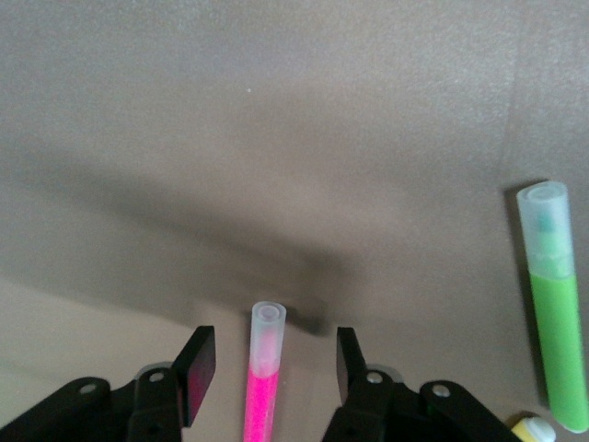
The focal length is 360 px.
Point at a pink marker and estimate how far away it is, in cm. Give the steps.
Location: (262, 388)
Edges: (248, 371), (279, 373)
Apparent span = √((279 - 248)² + (373 - 371)²) = 31 px
Actual span ≈ 1.5 cm
Depth = focal length · actual span / apparent span = 360 · 1.5 / 31 = 17.4 cm
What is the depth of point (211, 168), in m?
0.14
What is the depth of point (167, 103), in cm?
12.9
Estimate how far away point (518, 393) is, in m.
0.17
